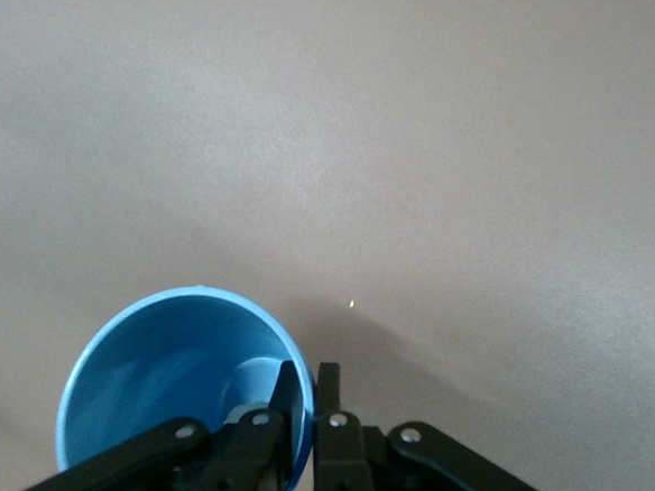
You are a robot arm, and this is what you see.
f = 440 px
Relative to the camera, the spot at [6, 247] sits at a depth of 270 mm.
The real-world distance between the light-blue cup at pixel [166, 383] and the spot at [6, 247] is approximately 173 mm.
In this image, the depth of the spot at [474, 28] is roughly 220 mm.
